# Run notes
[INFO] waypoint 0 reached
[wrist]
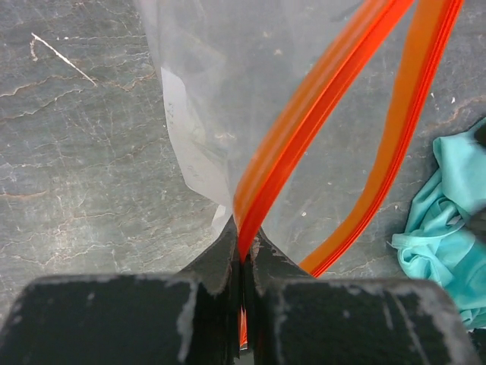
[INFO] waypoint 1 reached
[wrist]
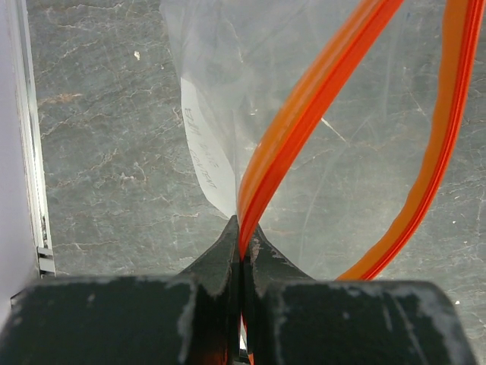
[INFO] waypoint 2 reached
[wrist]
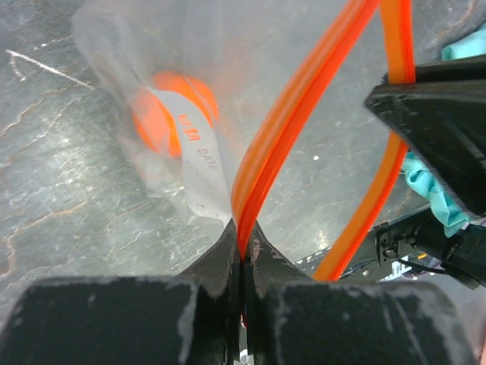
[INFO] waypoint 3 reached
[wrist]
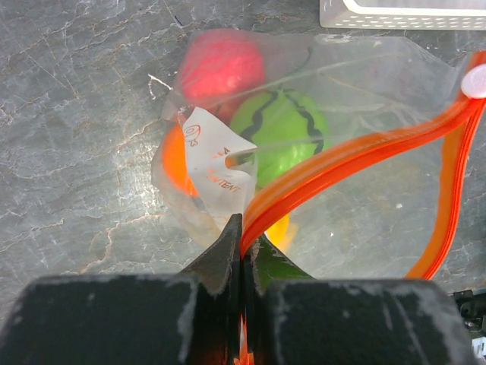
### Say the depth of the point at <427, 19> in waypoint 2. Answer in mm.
roughly 404 millimeters

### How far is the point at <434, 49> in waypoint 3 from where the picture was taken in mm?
roughly 344 millimeters

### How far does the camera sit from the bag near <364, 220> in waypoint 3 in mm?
roughly 383 millimeters

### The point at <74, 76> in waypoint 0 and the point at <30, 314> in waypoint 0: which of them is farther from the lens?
the point at <74, 76> in waypoint 0

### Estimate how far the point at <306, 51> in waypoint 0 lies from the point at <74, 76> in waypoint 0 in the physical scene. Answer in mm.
roughly 268 millimeters

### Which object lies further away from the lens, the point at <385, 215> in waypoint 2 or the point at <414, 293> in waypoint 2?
the point at <385, 215> in waypoint 2

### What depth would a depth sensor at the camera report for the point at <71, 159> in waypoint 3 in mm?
roughly 310 millimeters

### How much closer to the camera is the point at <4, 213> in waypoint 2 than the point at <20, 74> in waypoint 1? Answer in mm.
104 millimeters

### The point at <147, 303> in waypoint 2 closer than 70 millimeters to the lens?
yes

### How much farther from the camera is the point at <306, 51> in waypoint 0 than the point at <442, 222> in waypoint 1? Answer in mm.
60 millimeters

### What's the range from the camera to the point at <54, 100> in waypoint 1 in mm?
roughly 381 millimeters

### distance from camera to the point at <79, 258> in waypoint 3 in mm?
roughly 335 millimeters

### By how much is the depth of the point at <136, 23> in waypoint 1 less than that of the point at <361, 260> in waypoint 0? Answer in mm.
78 millimeters

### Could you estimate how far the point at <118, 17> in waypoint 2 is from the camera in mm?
roughly 271 millimeters

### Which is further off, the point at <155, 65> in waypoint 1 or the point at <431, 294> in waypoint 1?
the point at <155, 65> in waypoint 1

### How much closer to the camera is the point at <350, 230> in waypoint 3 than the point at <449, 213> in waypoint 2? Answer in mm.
78 millimeters

